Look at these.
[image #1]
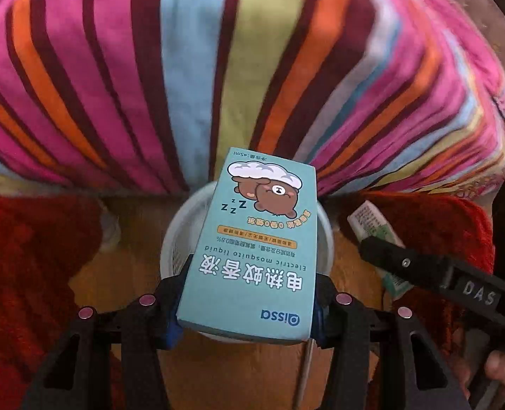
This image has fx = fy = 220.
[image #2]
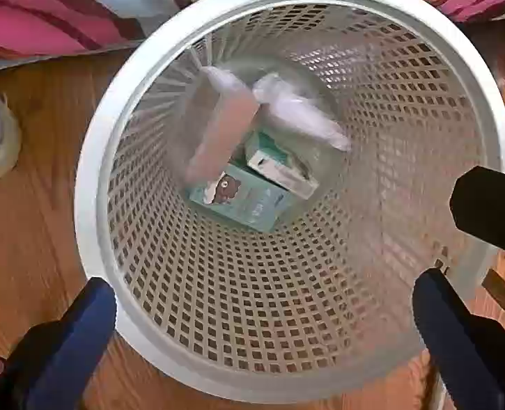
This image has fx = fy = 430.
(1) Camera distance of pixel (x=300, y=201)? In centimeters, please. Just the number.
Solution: 42.9
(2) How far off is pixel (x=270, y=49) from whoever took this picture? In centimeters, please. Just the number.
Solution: 36.0
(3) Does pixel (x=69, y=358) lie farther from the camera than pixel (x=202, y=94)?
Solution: no
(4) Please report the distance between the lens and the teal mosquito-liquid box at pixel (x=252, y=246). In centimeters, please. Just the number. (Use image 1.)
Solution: 7.8
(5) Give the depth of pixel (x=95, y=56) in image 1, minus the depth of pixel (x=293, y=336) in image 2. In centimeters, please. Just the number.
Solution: -21.7
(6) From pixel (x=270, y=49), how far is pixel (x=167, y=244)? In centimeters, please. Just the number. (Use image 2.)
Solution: 18.9
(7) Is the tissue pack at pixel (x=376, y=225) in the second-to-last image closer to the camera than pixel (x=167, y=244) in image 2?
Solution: yes
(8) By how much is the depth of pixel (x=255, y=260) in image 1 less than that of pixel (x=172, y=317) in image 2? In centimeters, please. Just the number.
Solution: 18.3
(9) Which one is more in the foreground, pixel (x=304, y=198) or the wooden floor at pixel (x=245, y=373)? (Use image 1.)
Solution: pixel (x=304, y=198)
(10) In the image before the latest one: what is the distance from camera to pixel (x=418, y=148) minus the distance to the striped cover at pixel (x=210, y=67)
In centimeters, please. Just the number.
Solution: 10.7
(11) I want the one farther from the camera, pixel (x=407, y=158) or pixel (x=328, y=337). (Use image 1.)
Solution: pixel (x=407, y=158)
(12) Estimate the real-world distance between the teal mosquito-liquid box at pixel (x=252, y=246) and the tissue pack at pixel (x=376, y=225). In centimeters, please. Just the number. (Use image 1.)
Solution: 10.5
